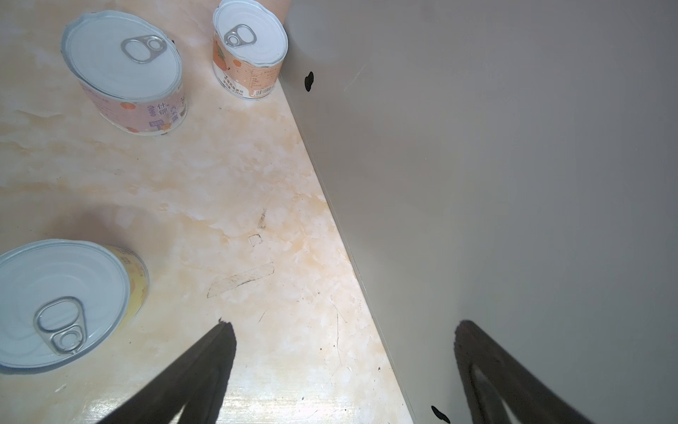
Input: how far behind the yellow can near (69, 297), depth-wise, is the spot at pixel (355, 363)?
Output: ~145 millimeters
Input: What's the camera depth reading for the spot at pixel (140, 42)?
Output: ~199 millimeters
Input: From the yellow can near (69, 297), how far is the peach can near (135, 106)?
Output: ~137 millimeters
